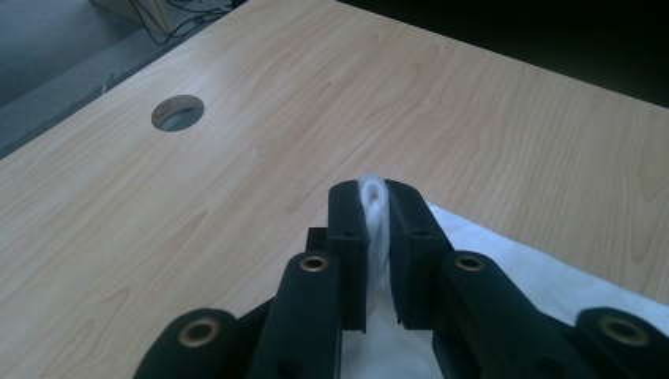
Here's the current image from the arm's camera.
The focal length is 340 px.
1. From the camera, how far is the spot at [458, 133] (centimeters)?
approx. 30.0 cm
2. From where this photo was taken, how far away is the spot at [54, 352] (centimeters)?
approx. 20.5 cm
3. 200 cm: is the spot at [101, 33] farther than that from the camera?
no
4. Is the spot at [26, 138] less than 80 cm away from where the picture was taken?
no
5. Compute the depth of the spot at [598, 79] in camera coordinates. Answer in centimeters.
approx. 35.1 cm
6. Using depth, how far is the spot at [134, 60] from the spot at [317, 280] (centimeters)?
approx. 157.0 cm
